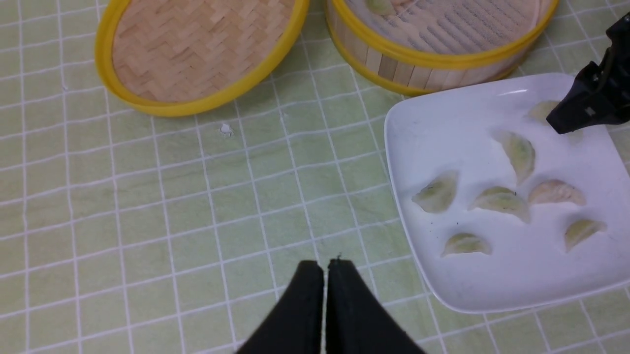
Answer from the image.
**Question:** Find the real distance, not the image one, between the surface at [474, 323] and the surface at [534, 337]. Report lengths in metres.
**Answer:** About 0.056 m

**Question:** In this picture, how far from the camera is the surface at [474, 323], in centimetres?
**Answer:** About 42.5 cm

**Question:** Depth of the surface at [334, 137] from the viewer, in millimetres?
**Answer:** About 496 mm

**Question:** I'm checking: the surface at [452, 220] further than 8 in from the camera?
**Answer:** Yes

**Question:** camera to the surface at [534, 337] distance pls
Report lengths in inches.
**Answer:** About 16.5 in

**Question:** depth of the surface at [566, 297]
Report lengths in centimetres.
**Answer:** About 41.3 cm

